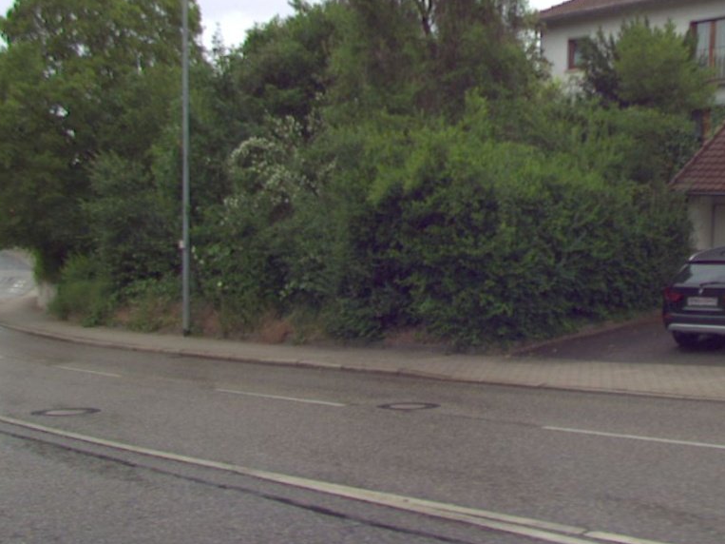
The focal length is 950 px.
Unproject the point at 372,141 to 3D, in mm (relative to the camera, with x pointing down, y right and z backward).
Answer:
(-2234, 184, -16730)

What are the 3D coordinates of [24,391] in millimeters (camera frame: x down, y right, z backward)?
(1576, -4576, -13487)

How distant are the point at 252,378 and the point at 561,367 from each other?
4.82 metres

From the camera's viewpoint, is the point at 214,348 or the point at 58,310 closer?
the point at 214,348

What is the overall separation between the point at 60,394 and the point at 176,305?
13.4 m

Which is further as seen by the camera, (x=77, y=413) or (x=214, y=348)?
(x=214, y=348)

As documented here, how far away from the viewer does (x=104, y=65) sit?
37.4 metres

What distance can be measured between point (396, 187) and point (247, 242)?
6.89 metres

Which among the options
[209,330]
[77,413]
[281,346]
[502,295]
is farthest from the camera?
[209,330]

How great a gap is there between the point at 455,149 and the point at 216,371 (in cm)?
553

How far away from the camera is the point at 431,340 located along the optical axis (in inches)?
707

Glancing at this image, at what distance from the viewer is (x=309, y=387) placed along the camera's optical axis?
1337 cm

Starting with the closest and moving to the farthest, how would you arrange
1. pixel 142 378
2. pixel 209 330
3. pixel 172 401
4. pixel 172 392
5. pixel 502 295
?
pixel 172 401
pixel 172 392
pixel 142 378
pixel 502 295
pixel 209 330

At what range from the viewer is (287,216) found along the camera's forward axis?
76.2ft

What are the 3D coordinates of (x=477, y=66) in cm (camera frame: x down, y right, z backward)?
(-428, 248, -2008)

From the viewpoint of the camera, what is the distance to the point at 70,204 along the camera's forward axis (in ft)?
115

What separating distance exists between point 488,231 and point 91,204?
16950mm

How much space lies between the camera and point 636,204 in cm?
1822

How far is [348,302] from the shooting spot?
1961 centimetres

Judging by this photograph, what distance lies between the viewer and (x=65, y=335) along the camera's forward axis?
27.5 m

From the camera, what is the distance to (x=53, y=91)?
3453 centimetres

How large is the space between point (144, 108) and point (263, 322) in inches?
530

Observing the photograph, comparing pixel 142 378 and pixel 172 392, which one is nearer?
pixel 172 392
